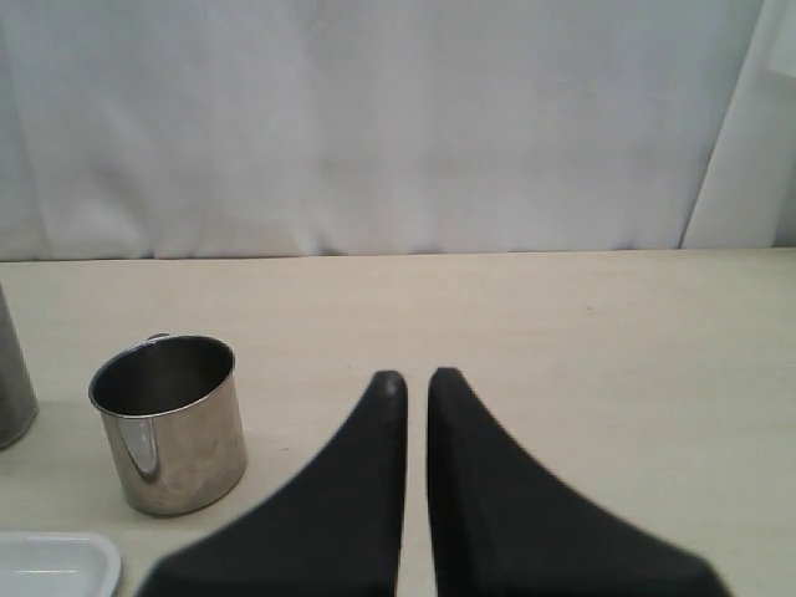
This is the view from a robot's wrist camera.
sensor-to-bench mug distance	343 millimeters
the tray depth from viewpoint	344 millimeters
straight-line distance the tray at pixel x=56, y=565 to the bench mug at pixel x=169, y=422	101 millimeters
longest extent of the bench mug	114 millimeters
